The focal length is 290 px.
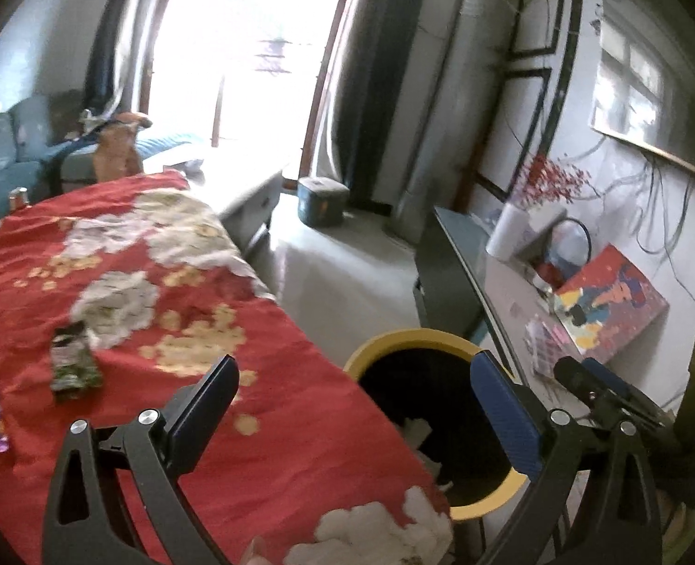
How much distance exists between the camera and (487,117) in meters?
1.403

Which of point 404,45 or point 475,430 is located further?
point 404,45

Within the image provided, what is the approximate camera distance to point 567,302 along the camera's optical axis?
0.667 meters

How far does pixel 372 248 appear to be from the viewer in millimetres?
1693

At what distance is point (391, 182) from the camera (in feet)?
6.398

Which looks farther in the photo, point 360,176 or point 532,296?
point 360,176

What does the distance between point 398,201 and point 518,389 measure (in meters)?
1.837

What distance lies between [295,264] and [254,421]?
124.7 cm

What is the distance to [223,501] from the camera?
0.423ft

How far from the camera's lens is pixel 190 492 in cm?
12.6

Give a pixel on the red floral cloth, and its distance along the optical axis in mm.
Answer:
[175, 338], 224 mm

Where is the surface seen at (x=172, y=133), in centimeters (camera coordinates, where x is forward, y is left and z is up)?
(146.4, 118.0, 99.5)

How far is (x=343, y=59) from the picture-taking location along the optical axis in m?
1.353

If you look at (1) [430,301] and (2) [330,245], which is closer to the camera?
(1) [430,301]

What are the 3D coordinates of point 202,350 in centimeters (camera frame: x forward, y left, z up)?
(22.2, 12.7, -5.9)

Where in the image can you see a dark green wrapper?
(73, 361)

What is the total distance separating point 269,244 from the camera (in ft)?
4.897

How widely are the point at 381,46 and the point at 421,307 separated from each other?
1.575 metres

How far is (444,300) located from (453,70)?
1314mm
